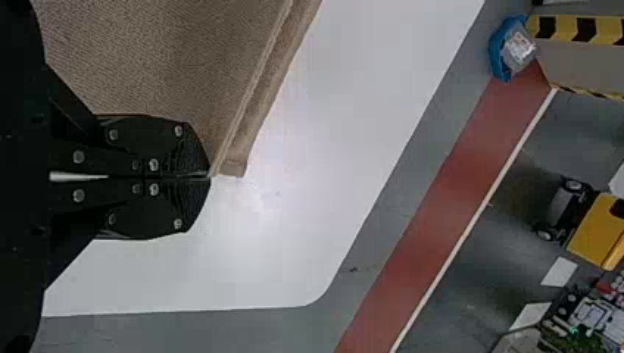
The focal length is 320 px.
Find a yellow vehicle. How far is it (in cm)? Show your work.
Position in the image: (583, 224)
Edge pixels: (573, 252), (603, 193)
Apparent size = √((603 - 573)² + (252 - 193)²) = 66 px
Real size ≈ 69.2 cm
Depth = focal length · real size / apparent size = 320 · 69.2 / 66 = 335.5 cm
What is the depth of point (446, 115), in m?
1.83
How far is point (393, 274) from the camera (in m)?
2.28
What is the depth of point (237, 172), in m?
0.29
